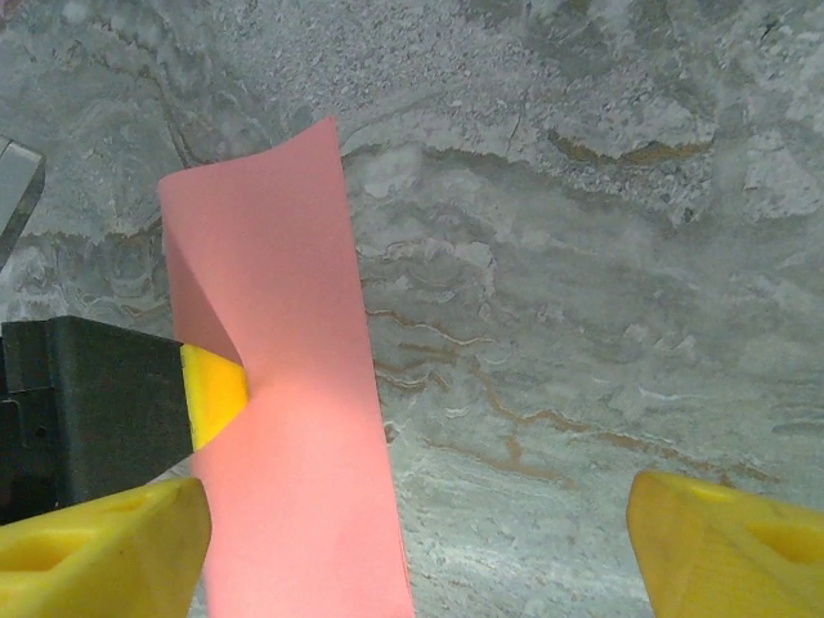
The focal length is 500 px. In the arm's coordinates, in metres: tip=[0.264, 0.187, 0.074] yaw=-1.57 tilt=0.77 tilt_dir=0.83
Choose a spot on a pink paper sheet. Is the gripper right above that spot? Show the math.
Pink paper sheet: at (307, 543)
Where the gripper would land: (541, 441)
Gap right in the picture ≈ -0.085 m
Gap up in the picture ≈ -0.044 m
Picture right, in the arm's axes = (cos(yaw), sin(yaw)) = (cos(-1.57), sin(-1.57)) = (0.001, -1.000)
Picture up, in the arm's axes = (-sin(yaw), cos(yaw)) = (1.000, 0.001)
Move = gap right × picture right + gap up × picture up = -0.085 × (0.001, -1.000) + (-0.044) × (1.000, 0.001) = (-0.044, 0.085) m
Goal = tip + move = (0.264, 0.187) + (-0.044, 0.085) = (0.220, 0.272) m
Length of the move = √((-0.044)² + 0.085²) = 0.096 m
Lined up (within 0.02 m)? 0.096 ≥ 0.02, so no
